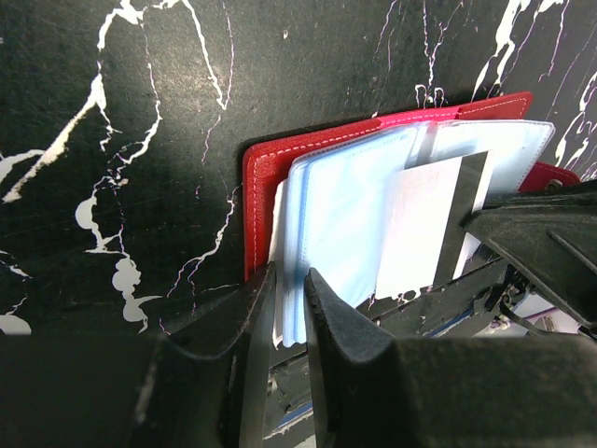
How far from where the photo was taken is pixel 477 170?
6.51 inches

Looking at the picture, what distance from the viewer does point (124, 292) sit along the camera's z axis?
0.387ft

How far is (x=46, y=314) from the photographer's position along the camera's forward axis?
0.11 meters

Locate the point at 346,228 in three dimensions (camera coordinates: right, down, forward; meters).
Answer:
(0.022, 0.001, 0.147)

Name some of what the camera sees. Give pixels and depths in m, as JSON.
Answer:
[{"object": "red cover", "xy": [266, 177], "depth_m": 0.119}]

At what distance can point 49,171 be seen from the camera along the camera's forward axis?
8.7 centimetres

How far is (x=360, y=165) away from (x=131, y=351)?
112 millimetres

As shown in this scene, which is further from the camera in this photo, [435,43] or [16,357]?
[435,43]

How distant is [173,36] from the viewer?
0.283 ft

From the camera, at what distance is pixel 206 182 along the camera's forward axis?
4.45 inches

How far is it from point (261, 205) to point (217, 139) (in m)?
0.03

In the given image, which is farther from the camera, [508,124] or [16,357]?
[508,124]

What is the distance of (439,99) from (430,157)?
0.03 metres

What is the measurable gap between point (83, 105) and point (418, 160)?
126 millimetres

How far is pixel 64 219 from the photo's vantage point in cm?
9.5

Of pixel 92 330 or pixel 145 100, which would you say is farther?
pixel 92 330

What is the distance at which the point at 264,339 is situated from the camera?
119mm

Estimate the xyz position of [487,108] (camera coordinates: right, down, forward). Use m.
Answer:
(0.092, -0.055, 0.170)
